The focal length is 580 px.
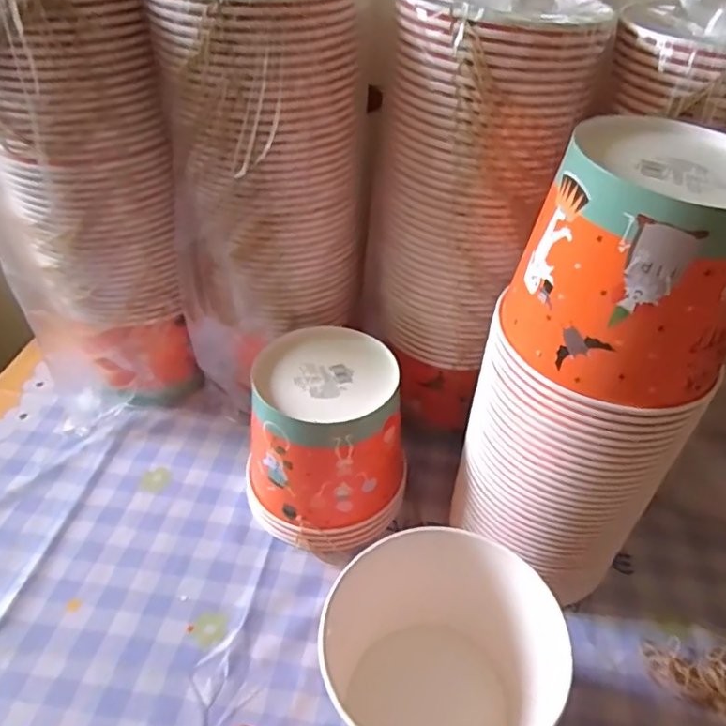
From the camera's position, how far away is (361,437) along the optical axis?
19.95 inches

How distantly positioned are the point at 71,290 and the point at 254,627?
0.37 meters

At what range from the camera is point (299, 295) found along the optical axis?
0.60m

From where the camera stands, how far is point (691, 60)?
401 mm

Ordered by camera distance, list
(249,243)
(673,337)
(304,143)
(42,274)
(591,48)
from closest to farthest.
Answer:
(673,337) → (591,48) → (304,143) → (249,243) → (42,274)

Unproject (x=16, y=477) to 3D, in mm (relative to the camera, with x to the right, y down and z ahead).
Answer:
(-362, 122, 640)

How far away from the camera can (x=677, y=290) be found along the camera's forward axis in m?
0.32

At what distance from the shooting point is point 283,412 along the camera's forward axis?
504 millimetres

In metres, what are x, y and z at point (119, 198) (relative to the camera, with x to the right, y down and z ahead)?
(-0.221, -0.150, 0.558)

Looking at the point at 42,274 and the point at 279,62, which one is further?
the point at 42,274

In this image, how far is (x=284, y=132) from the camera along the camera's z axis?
468mm

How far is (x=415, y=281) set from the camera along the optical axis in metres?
0.56

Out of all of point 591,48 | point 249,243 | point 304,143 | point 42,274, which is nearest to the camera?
point 591,48

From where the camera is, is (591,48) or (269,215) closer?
(591,48)

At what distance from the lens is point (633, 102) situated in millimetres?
436

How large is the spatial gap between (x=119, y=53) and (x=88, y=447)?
0.41 metres

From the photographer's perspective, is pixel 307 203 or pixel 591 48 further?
pixel 307 203

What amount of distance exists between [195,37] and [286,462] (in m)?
0.34

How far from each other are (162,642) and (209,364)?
28.4 centimetres

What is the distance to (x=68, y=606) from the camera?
1.756ft

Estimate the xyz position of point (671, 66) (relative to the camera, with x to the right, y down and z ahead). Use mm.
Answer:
(219, -209, 406)

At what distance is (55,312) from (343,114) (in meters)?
0.35

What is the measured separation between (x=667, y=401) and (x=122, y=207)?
0.49 meters
